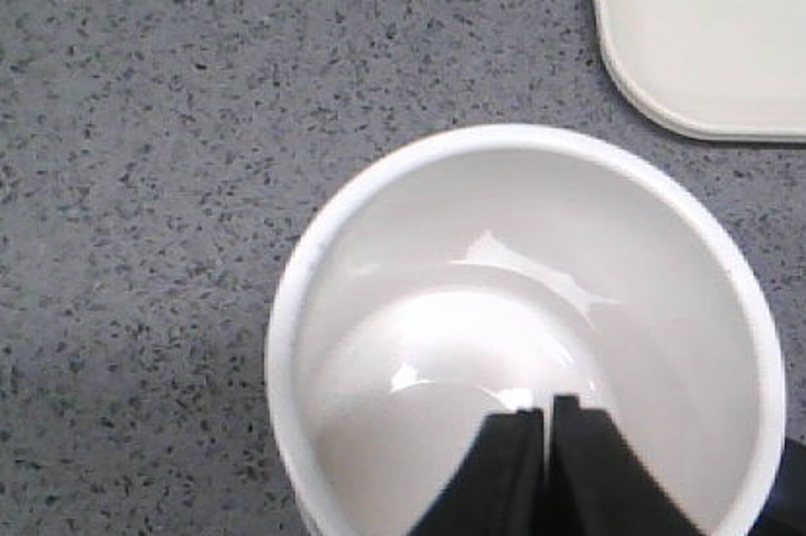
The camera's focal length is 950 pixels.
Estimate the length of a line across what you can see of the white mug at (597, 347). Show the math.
Actual size ≈ 9.5 cm
Edges: (264, 360), (780, 340)
Size in the image = √((780 − 264)² + (360 − 340)²) = 516 px
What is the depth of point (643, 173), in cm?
18.9
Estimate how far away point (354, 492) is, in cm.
22.7
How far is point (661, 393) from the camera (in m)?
0.209
